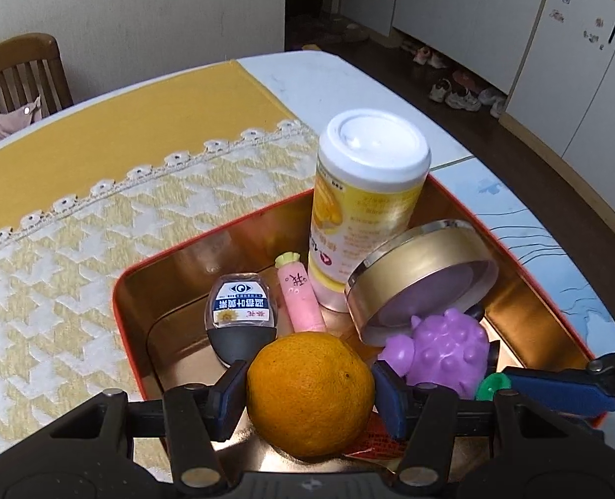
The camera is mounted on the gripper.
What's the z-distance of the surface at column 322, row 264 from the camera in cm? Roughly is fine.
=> 19 centimetres or so.
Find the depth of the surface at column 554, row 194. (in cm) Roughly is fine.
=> 147 centimetres.
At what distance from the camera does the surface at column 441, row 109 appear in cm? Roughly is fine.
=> Estimated at 181 centimetres.
